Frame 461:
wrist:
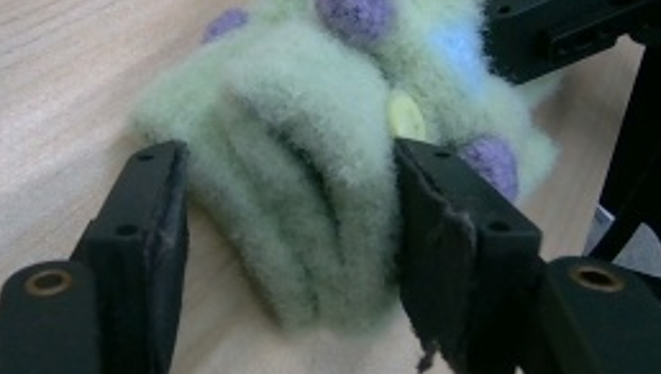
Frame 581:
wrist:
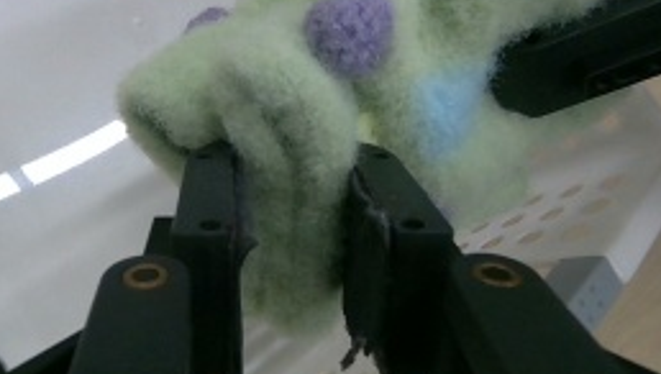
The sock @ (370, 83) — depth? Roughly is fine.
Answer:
Estimated at 4 inches.
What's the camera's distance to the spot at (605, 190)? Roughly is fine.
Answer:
I'd estimate 8 inches.
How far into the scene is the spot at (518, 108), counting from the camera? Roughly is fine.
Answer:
Close to 5 inches.
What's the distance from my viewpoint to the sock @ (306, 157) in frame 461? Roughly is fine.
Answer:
Roughly 4 inches from the viewpoint.
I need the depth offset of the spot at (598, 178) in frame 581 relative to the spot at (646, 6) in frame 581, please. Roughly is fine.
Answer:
About 4 inches further away.
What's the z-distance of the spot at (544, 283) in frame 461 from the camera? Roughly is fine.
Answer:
The spot at (544, 283) in frame 461 sits about 3 inches away.
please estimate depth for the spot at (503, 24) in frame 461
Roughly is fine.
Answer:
5 inches.
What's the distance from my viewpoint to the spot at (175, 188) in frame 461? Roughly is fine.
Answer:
About 3 inches from the camera.
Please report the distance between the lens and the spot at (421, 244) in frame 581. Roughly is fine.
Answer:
I'd say 3 inches.
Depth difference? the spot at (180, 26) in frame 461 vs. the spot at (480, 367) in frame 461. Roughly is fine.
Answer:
Something like 2 inches.
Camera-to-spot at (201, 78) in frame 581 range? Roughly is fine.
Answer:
4 inches, roughly.
